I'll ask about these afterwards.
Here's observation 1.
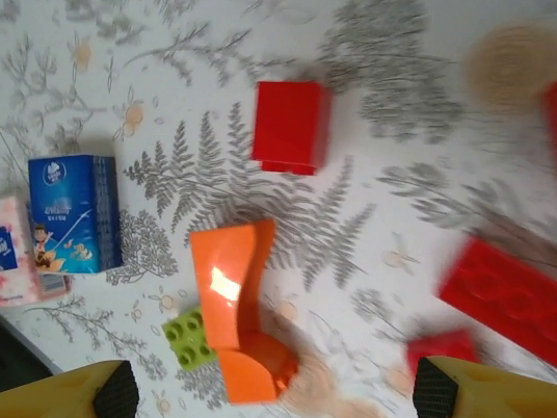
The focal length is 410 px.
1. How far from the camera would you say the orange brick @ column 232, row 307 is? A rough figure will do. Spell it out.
Eight inches
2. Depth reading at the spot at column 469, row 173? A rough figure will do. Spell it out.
Eight inches
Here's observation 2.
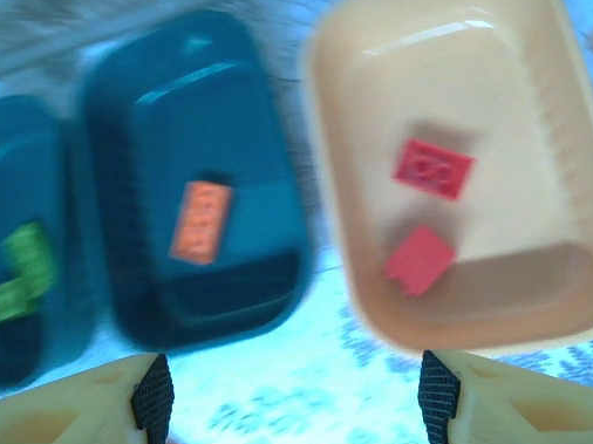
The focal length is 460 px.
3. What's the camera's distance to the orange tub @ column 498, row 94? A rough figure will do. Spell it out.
Thirteen inches
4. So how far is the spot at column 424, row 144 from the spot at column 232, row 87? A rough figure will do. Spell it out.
Seven inches
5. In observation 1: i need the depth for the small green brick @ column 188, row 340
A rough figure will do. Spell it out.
Nine inches
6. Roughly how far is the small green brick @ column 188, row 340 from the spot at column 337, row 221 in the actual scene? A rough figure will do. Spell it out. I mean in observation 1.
Four inches
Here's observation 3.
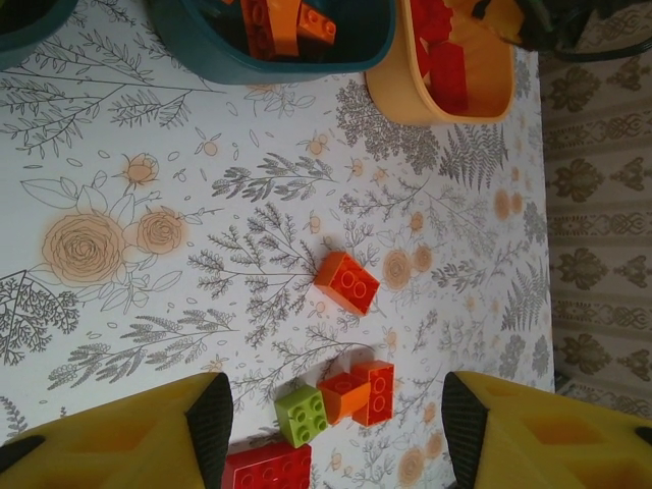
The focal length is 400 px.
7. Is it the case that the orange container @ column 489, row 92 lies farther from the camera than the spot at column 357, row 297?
Yes
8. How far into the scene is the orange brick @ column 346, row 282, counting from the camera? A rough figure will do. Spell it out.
Twelve inches
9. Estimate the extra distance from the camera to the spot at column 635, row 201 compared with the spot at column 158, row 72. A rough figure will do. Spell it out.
Thirteen inches
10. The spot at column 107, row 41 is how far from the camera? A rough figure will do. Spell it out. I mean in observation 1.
Ten inches
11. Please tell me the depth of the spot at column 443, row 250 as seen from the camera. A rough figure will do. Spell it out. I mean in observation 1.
Eight inches
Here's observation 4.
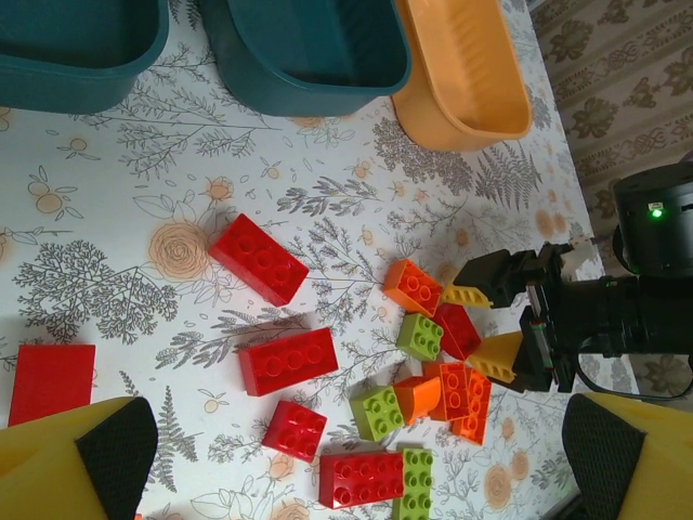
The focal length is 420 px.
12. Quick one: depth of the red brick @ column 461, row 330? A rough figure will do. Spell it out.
Fifteen inches
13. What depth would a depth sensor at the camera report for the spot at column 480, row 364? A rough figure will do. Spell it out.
Fifteen inches
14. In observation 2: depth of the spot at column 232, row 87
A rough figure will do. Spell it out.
Sixteen inches
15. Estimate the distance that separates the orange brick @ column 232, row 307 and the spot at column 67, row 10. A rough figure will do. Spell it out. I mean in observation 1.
Nine inches
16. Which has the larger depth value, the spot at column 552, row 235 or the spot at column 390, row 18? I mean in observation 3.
The spot at column 552, row 235
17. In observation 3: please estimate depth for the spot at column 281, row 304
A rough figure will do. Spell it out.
Twelve inches
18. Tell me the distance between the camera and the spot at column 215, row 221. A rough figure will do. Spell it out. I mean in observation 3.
Eleven inches
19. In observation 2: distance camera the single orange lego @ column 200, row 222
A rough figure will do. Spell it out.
Fifteen inches
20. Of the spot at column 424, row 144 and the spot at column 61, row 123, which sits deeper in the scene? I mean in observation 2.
The spot at column 61, row 123
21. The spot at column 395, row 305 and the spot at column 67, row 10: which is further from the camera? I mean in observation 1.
The spot at column 67, row 10
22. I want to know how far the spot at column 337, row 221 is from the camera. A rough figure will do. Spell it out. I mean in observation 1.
Nine inches
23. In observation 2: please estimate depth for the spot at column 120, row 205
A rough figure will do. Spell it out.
Fifteen inches
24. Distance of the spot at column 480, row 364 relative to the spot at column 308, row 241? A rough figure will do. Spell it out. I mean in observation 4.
Eight inches
